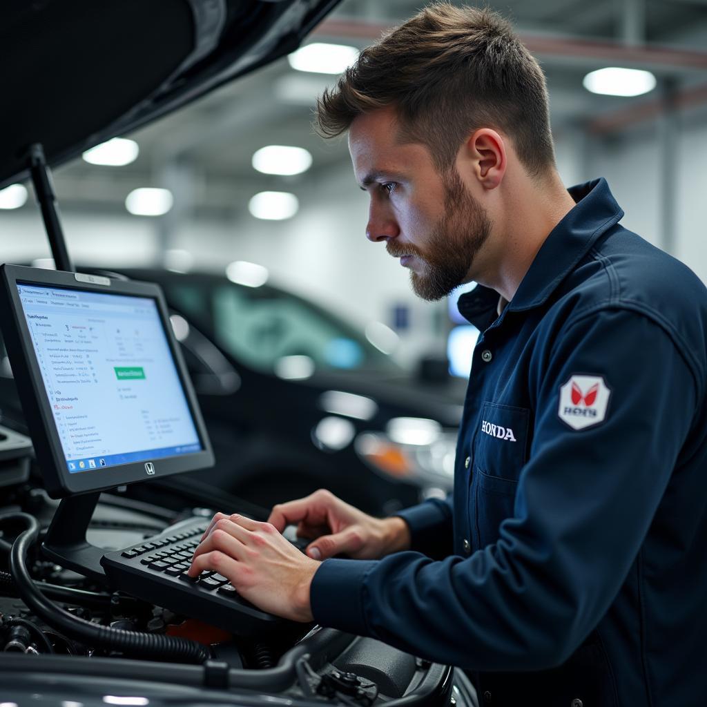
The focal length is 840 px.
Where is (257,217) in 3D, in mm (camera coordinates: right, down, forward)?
(-1869, -2632, 16375)

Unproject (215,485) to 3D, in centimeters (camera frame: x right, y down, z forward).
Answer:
(-57, 54, 348)

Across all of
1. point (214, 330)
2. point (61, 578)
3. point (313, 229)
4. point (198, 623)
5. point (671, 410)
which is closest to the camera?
point (671, 410)

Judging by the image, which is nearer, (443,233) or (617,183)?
(443,233)

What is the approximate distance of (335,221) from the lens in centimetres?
1443

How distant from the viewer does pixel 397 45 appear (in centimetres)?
130

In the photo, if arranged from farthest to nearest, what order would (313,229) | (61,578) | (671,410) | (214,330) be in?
(313,229)
(214,330)
(61,578)
(671,410)

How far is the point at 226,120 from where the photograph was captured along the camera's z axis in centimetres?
1007

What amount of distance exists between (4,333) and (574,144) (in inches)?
368

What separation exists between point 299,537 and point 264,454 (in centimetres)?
199

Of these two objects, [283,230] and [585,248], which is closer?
[585,248]

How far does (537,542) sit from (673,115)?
8.14 metres

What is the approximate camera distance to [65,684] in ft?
2.86

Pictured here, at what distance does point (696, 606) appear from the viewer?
1111 mm

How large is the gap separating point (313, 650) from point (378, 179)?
688 millimetres

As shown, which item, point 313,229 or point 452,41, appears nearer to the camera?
point 452,41

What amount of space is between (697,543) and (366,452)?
2258mm

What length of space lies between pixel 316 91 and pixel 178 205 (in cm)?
446

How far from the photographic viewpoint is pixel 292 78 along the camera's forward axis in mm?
7875

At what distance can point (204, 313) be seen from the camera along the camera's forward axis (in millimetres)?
3820

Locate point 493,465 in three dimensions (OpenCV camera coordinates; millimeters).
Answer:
(203, 163, 1228)

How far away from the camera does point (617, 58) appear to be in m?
6.41

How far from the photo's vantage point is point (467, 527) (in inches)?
52.7
